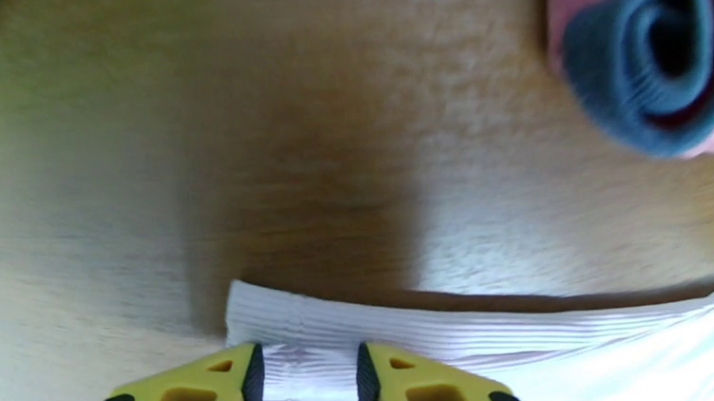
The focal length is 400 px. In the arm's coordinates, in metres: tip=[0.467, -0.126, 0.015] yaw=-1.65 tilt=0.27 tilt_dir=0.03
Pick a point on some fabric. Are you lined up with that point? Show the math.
Fabric: pixel (586, 358)
Where the gripper would land: (326, 343)
Error right in the picture ≈ 0.090 m
Error up in the picture ≈ -0.022 m
Picture right, in the arm's axes = (cos(yaw), sin(yaw)) = (cos(-1.65), sin(-1.65)) = (-0.079, -0.997)
Picture up, in the arm's axes = (-sin(yaw), cos(yaw)) = (0.997, -0.079)
Move = error right × picture right + error up × picture up = 0.090 × (-0.079, -0.997) + (-0.022) × (0.997, -0.079) = (-0.029, -0.088) m
Goal = tip + move = (0.467, -0.126) + (-0.029, -0.088) = (0.438, -0.214) m
Length of the move = √((-0.029)² + (-0.088)²) = 0.093 m
Lined up (within 0.02 m)? 0.093 ≥ 0.02, so no
